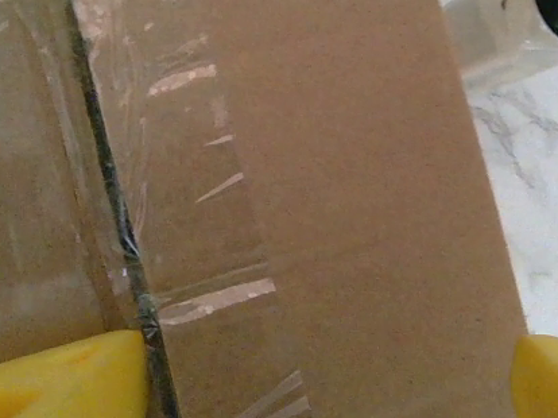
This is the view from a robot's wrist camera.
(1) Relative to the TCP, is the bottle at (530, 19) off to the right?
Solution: yes
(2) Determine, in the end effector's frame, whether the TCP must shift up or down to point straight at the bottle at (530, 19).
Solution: up
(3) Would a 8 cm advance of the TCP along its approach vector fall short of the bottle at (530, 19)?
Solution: yes
